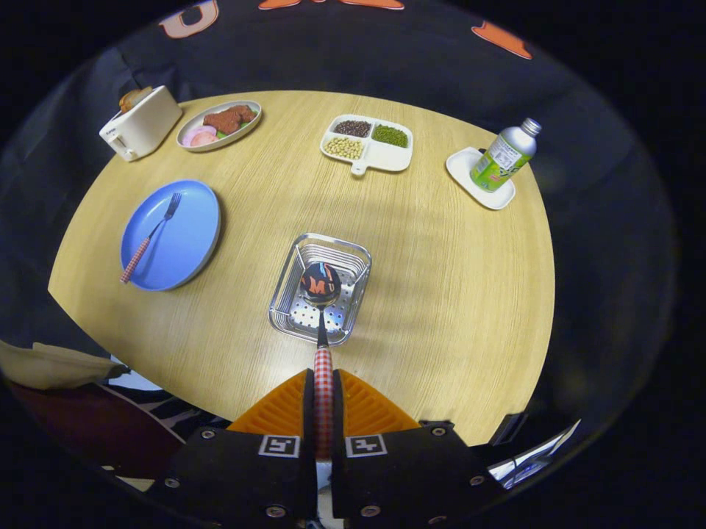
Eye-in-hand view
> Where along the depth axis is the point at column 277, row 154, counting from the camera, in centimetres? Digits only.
37.0
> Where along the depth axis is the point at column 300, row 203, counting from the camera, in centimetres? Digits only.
34.3
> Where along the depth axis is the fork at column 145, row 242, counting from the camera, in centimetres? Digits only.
27.0
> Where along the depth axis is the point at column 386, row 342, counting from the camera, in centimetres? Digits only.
29.0
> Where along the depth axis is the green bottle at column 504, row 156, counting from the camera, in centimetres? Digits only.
27.6
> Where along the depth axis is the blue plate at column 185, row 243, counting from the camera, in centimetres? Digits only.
30.2
